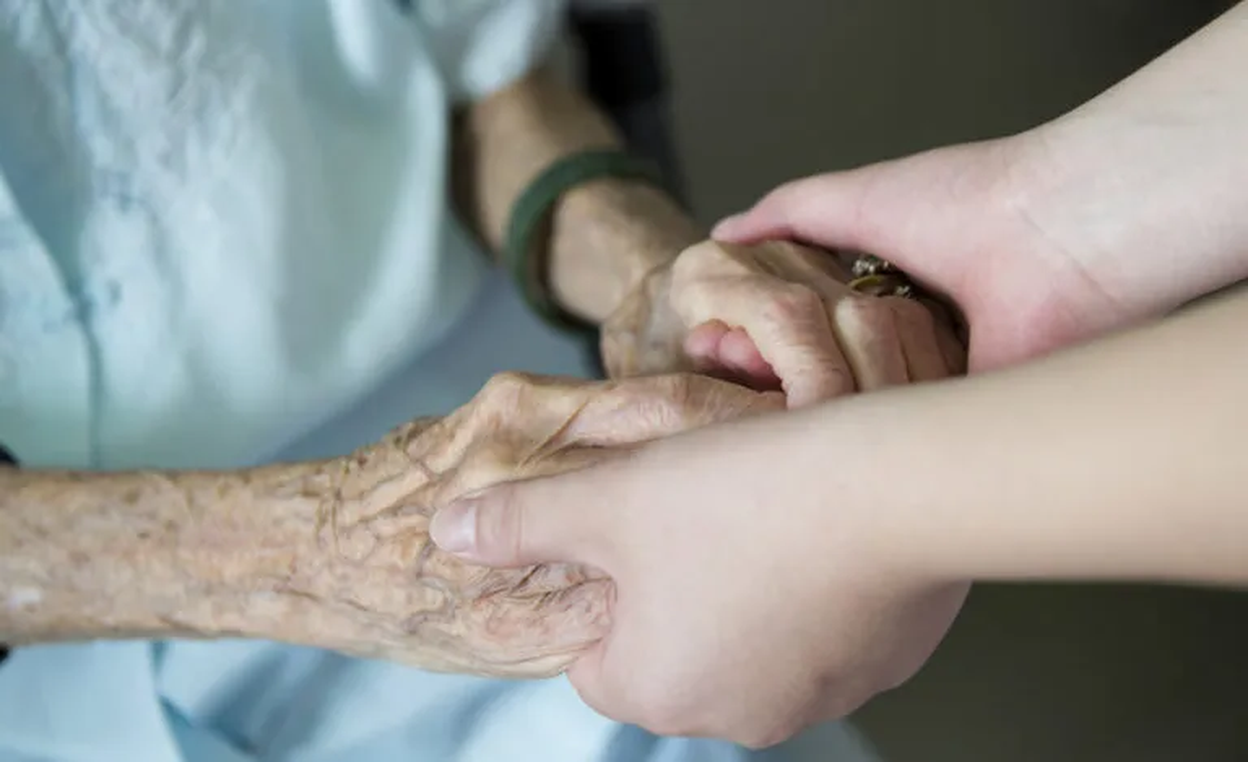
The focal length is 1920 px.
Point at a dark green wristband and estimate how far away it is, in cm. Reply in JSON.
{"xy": [540, 220], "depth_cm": 70.0}
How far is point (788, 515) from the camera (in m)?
0.47
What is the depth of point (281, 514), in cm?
58.2
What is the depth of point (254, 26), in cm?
64.7
